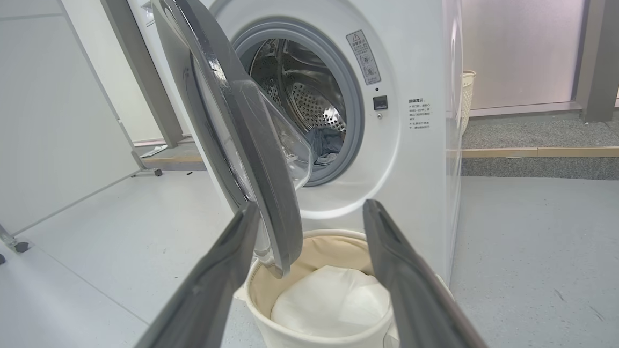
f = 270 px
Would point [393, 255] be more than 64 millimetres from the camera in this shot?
yep
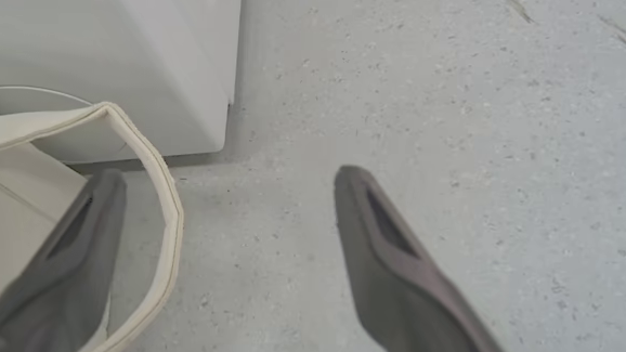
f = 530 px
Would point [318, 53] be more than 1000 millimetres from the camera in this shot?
nope
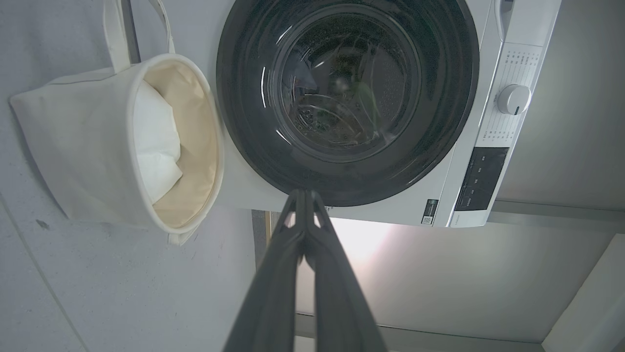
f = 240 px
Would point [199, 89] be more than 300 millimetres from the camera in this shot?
yep
